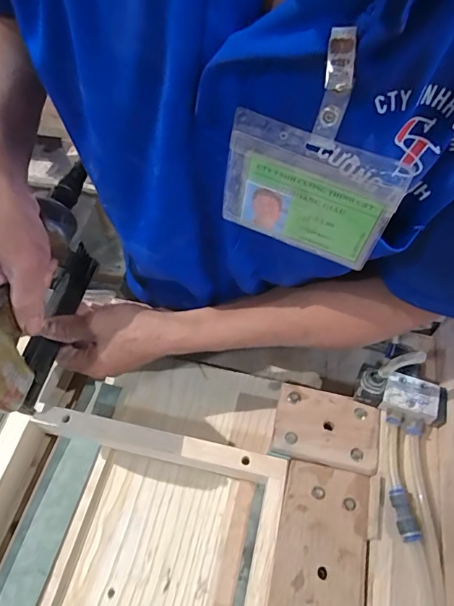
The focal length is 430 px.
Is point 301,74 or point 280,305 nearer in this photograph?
point 301,74

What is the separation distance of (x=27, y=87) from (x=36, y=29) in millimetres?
136

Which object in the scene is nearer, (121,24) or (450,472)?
(121,24)

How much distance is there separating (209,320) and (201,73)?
0.232 metres

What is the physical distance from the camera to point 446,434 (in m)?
0.393

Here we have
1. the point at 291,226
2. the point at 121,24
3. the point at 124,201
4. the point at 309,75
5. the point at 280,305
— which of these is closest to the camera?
the point at 309,75

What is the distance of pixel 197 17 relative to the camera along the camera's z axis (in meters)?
0.202

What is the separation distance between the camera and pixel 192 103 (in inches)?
9.36

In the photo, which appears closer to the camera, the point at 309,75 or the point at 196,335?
the point at 309,75

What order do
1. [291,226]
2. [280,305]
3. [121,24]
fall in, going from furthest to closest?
[280,305] → [291,226] → [121,24]

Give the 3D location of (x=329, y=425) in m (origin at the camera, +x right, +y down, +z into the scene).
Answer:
(0.101, 0.121, 0.420)

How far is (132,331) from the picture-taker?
0.404 m

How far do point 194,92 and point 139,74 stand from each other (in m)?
0.035

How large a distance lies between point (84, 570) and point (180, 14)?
46.7 centimetres

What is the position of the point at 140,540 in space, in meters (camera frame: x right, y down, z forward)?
(-0.087, 0.239, 0.429)

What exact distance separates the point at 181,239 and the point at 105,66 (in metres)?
0.131

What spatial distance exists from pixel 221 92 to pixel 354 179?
0.282ft

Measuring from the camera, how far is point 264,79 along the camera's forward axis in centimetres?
21.3

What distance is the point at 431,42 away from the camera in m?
0.181

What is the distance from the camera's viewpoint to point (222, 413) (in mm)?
500

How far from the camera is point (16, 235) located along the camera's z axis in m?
0.343

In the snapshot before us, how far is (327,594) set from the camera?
35.5 centimetres

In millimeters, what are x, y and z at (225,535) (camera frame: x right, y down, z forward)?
(-2, 234, 429)
